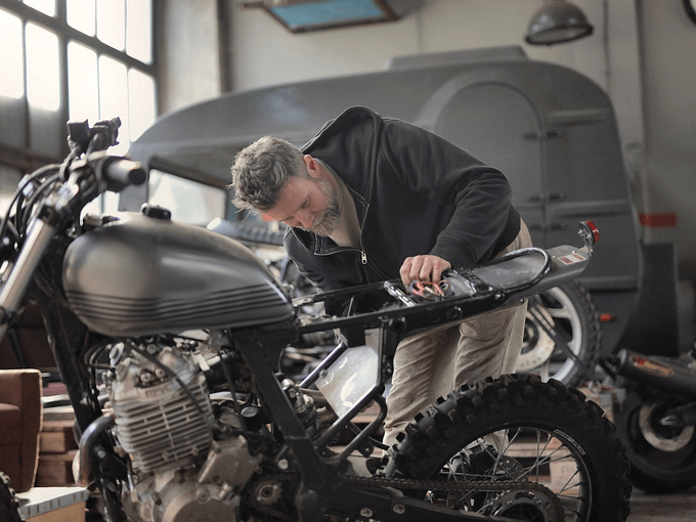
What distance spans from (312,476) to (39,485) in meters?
1.88

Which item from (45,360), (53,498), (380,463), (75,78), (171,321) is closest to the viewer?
(171,321)

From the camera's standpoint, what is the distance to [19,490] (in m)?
2.54

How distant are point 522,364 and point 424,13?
519 centimetres

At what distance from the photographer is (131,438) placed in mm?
1405

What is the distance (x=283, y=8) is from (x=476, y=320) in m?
6.09

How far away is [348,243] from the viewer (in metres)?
2.03

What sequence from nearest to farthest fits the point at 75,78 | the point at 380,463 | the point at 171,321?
the point at 171,321 < the point at 380,463 < the point at 75,78

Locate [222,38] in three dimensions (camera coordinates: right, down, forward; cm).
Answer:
(-140, -248, 882)

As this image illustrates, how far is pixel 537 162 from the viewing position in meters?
4.26

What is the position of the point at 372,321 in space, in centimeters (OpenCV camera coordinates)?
(5, 12, 158)

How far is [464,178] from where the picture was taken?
1864 mm

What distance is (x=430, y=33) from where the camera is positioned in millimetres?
8162

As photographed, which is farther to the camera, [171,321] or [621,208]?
[621,208]

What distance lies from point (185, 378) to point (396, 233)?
28.9 inches

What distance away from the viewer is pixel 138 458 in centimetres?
143

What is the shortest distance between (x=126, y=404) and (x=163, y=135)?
3905mm

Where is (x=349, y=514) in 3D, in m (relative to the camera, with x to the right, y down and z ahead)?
(0.00, 0.49, 1.54)

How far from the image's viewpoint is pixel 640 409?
11.5 ft

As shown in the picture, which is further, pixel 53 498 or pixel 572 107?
pixel 572 107

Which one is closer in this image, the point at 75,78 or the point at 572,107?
the point at 572,107

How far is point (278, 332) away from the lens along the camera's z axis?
1512mm

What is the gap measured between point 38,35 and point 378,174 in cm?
583
